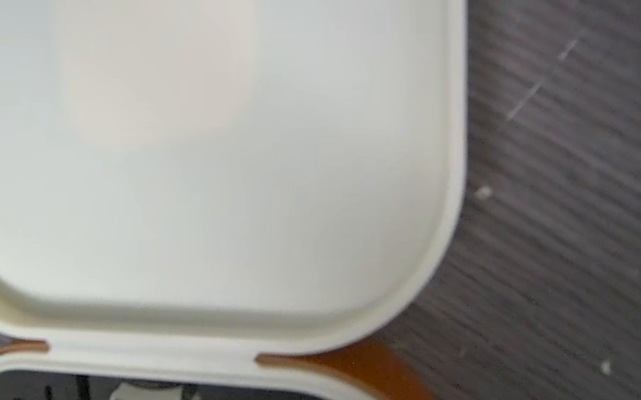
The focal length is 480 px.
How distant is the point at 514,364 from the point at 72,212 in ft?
0.291

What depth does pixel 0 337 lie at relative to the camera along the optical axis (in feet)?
0.354

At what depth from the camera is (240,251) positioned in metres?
0.088

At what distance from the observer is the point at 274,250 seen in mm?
88

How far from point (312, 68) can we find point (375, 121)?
1.4 cm

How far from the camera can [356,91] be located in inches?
3.24

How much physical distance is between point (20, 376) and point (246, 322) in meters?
0.048

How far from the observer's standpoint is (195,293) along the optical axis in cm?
9.1

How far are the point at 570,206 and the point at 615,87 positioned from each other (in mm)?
18

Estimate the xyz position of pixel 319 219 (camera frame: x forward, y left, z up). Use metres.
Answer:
(0.087, 0.000, -0.004)

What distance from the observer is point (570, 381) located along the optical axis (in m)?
0.085

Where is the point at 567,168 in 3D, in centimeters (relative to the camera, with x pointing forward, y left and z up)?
(8.1, -4.0, 0.4)

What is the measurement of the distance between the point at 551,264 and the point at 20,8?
0.105 m

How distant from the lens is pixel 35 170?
9.4cm

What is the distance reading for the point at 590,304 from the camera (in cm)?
8.3

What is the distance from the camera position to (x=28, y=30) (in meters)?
0.090

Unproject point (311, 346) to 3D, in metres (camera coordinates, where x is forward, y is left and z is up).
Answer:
(0.084, 0.002, -0.025)

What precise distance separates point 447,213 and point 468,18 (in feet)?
0.097
